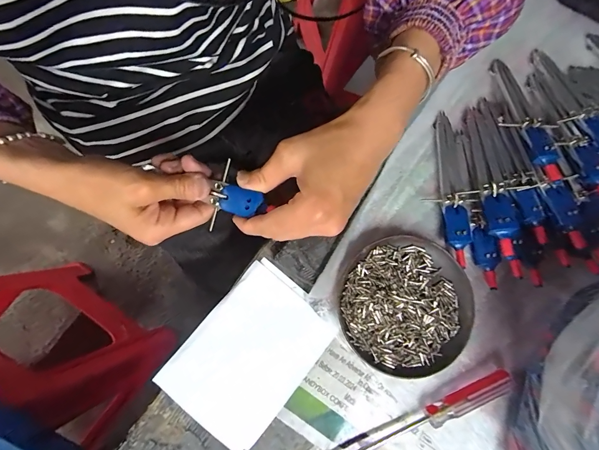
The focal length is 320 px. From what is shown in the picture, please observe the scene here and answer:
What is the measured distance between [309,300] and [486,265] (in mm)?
171

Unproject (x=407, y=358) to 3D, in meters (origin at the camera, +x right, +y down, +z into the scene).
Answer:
(0.093, 0.114, 0.278)

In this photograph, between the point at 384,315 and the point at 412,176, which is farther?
the point at 412,176

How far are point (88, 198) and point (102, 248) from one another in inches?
29.59

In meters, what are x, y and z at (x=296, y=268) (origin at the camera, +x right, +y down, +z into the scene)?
(-0.002, 0.038, 0.282)

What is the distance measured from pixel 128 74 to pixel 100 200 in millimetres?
155

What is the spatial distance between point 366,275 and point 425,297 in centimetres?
5.8

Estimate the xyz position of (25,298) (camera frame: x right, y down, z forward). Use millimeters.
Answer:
(-715, 193, 845)

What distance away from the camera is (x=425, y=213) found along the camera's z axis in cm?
31.5

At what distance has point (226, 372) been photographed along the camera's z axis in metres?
0.28

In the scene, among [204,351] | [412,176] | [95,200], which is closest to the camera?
[95,200]

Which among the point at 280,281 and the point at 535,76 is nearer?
the point at 280,281

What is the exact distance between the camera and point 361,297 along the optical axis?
0.929 feet

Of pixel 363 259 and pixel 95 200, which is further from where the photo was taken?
pixel 363 259

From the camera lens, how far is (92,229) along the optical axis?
2.881 ft

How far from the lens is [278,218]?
0.775 ft

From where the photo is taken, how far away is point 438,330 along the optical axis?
0.29 metres

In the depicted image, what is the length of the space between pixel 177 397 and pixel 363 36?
71.9cm

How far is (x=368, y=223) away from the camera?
0.31 metres

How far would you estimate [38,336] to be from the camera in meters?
0.81

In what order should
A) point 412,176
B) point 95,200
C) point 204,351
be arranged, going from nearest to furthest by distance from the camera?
point 95,200 < point 204,351 < point 412,176

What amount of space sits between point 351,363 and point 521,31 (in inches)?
15.61

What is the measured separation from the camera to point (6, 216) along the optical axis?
0.82m
